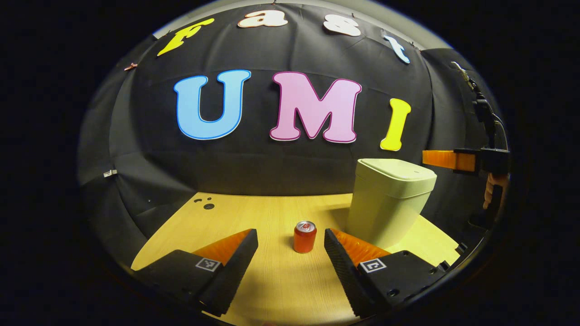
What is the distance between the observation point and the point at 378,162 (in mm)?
341

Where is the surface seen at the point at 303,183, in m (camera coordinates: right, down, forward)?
(0.063, 0.084, 0.641)

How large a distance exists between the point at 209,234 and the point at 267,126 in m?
0.495

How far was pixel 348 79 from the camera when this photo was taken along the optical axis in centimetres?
45.2

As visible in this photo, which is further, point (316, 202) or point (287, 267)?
point (316, 202)

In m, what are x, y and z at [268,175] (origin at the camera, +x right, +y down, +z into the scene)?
(-0.090, 0.045, 0.609)

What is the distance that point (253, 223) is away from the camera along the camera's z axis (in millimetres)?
484

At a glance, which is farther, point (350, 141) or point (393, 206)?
point (350, 141)

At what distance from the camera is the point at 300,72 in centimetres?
44.0

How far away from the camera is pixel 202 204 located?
0.557 meters

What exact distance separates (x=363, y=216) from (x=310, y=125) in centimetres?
40.2

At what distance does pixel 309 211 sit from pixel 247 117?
492 mm

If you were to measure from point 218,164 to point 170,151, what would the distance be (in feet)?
0.876

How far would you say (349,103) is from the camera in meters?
0.489

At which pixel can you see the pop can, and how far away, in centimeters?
(305, 236), 32.9 centimeters

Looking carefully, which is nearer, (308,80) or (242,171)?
(308,80)

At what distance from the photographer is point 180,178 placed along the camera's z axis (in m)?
0.567

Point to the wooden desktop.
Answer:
[272, 290]

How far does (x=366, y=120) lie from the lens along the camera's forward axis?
50.6 centimetres
